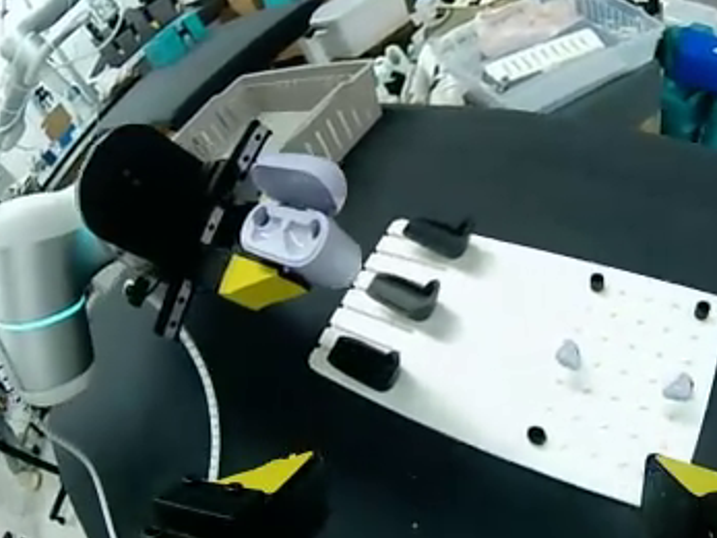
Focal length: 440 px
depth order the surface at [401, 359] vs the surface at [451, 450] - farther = The surface at [401, 359].
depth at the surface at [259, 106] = 29.6 in.
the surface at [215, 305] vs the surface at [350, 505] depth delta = 7.9 in.
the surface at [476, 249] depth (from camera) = 13.8 in.
